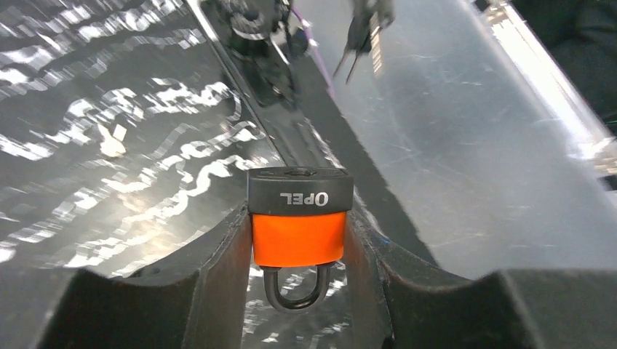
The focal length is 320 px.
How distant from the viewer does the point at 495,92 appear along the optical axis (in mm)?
573

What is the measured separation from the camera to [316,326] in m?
0.402

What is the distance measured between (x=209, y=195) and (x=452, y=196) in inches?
14.46

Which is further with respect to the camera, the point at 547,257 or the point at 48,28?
the point at 547,257

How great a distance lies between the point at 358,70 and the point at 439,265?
12.93 inches

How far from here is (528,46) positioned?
62.6 centimetres

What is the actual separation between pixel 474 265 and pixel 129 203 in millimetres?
495

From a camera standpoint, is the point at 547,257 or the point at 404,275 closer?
the point at 404,275

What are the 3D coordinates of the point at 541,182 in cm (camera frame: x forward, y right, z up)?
(54.5, 41.9, -0.8)

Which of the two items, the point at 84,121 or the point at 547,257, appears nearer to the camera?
the point at 84,121

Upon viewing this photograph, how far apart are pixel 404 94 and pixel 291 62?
0.194 m

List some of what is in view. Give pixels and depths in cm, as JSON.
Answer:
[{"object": "orange padlock", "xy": [298, 232], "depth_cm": 13.1}]

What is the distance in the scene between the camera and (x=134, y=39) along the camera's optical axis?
443mm

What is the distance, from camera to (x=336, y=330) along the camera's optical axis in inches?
15.97

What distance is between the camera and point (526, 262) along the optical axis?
1.628 ft

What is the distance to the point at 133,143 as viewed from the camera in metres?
0.407

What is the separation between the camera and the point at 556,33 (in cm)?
85.4

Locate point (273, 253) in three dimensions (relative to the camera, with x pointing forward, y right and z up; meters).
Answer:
(0.134, -0.013, -0.032)
